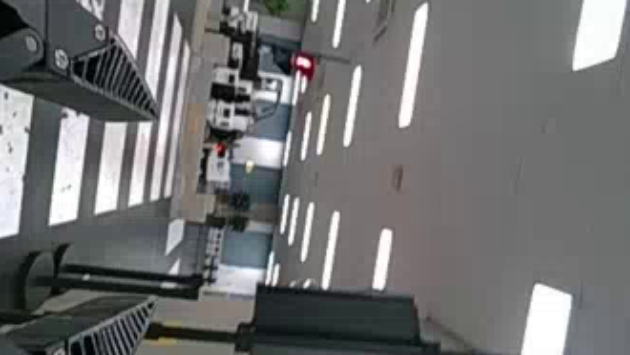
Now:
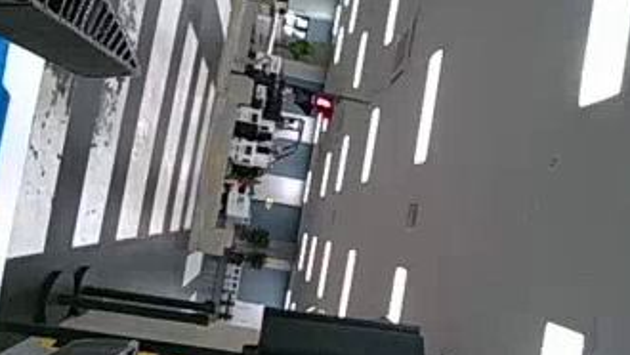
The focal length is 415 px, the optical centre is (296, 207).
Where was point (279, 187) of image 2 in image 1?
[259, 150]
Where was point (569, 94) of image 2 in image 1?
[564, 56]
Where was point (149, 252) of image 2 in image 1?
[130, 223]
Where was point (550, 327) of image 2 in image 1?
[538, 288]
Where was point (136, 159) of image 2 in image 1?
[111, 127]
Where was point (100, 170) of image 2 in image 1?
[73, 142]
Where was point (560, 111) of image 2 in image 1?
[553, 73]
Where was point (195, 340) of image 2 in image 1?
[184, 316]
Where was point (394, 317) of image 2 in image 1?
[380, 279]
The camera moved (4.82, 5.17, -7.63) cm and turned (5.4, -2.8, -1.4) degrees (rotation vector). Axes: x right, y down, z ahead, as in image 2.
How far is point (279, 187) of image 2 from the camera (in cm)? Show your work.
In image 1: (259, 150)
Lens distortion: small
Corrected for the turn = (259, 150) rotated by (-5.4, 2.8, 1.4) degrees = (281, 189)
Parallax in x = 281 - 279 = 2 px, too small to triangulate
Estimated depth ≈ 1158.1 cm
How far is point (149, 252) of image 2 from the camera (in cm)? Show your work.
In image 1: (130, 223)
Lens distortion: small
Corrected for the turn = (130, 223) rotated by (-5.4, 2.8, 1.4) degrees = (151, 258)
Parallax in y = 258 - 252 = 6 px, too small to triangulate
Estimated depth ≈ 411.4 cm
